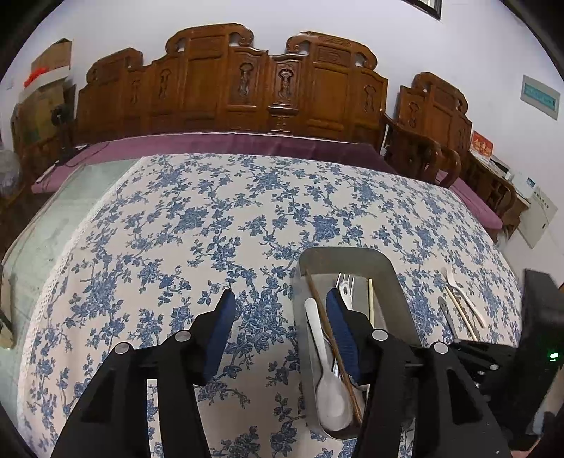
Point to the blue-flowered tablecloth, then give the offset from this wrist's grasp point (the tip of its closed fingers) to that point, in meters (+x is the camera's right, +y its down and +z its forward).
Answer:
[212,218], offset (-0.117, -0.070, 0.221)

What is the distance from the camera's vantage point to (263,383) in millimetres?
183

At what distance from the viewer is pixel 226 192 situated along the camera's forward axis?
410mm

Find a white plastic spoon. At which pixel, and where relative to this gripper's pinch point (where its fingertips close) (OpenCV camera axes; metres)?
(328, 381), offset (0.048, 0.110, 0.054)

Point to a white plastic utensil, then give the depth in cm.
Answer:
[462, 292], 28.0 cm

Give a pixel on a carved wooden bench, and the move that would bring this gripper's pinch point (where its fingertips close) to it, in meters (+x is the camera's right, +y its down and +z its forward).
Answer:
(229,88), offset (-0.282, -0.854, 0.811)

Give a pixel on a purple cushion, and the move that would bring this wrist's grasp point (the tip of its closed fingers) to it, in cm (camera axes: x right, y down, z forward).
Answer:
(219,144), offset (-28.0, -46.0, 74.7)

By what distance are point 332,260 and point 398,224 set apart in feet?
0.74

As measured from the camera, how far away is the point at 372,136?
1.09 metres

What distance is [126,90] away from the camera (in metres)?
0.84

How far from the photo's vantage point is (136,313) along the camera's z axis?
213 mm

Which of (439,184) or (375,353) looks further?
(439,184)

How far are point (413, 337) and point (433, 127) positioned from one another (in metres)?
1.49

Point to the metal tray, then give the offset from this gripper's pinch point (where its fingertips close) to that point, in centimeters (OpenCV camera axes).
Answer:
(388, 268), offset (13.6, 0.2, 12.2)

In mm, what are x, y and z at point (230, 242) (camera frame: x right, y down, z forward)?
(-77, 5, 317)

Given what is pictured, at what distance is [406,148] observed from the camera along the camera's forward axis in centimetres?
82.4

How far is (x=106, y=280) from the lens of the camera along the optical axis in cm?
23.3

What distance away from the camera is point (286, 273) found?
0.949 ft

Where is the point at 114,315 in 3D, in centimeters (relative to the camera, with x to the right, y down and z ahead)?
(-21.3, 9.6, 20.2)

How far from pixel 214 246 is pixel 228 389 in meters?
0.20

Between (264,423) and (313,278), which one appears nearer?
(264,423)

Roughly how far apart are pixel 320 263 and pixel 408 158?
855mm
